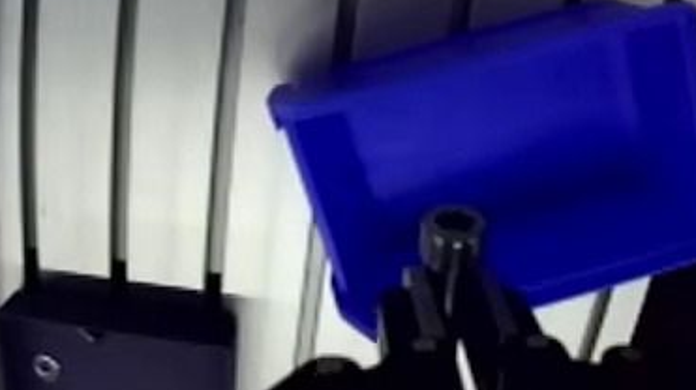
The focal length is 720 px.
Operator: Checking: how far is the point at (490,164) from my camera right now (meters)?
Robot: Somewhere near 0.334 m.
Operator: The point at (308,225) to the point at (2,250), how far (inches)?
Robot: Somewhere around 6.5 in.
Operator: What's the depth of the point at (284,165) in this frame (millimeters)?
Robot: 335 mm or so.
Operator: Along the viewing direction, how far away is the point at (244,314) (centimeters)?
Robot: Maybe 36.0 cm.
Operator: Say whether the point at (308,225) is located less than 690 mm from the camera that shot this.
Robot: Yes
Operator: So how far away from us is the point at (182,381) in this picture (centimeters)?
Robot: Approximately 36.8 cm.
